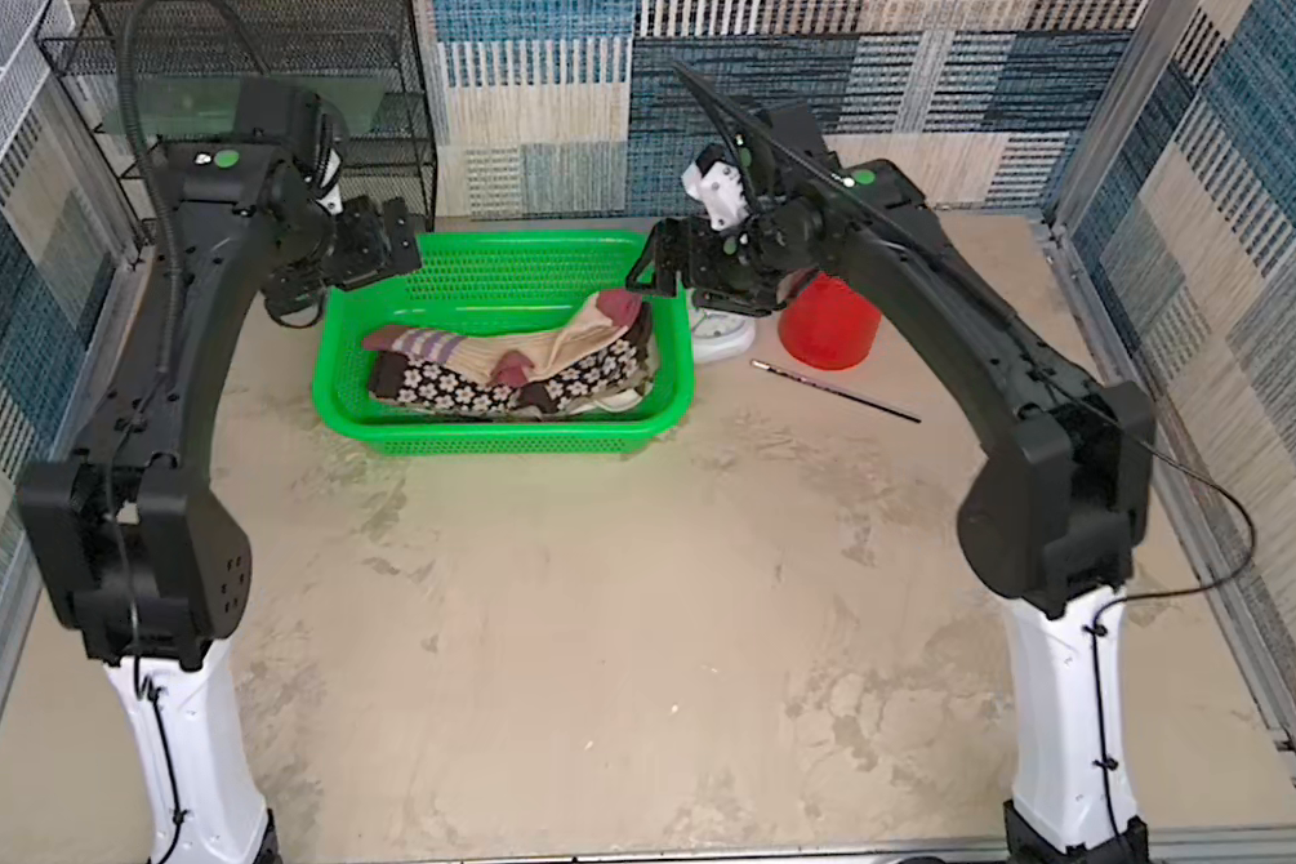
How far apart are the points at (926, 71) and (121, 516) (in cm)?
95.4
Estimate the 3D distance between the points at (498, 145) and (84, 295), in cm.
52.6
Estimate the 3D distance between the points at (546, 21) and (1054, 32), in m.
0.556
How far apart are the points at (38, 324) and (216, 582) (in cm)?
66.6
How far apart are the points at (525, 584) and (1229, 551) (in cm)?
70.8
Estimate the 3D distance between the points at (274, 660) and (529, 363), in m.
0.371
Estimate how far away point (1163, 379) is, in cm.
108.7
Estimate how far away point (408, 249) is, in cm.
80.3
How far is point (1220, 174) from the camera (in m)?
0.983
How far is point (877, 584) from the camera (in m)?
0.931
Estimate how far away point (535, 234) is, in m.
1.249
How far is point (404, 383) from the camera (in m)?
1.029
